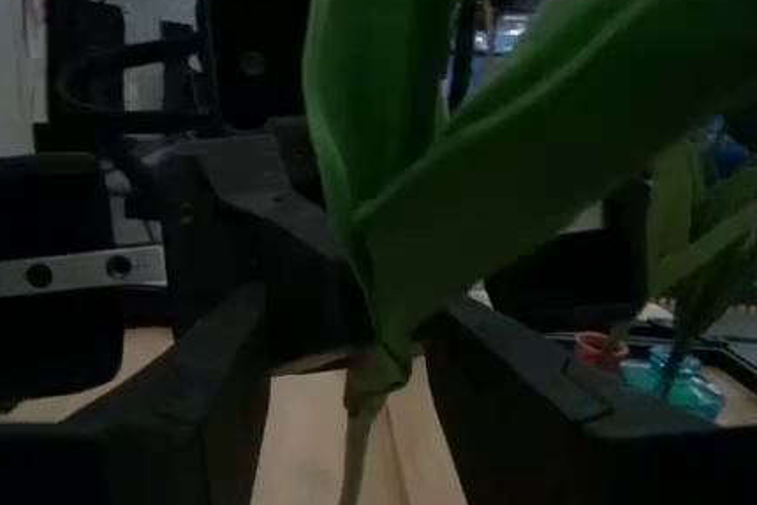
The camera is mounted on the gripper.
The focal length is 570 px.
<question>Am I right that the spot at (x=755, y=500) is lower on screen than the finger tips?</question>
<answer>yes</answer>
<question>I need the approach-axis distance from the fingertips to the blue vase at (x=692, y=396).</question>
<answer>24.5 cm</answer>
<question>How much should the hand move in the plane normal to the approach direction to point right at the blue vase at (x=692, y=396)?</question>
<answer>27.9 cm right, 22.0 cm down</answer>
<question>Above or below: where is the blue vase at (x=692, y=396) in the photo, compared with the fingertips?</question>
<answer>below</answer>
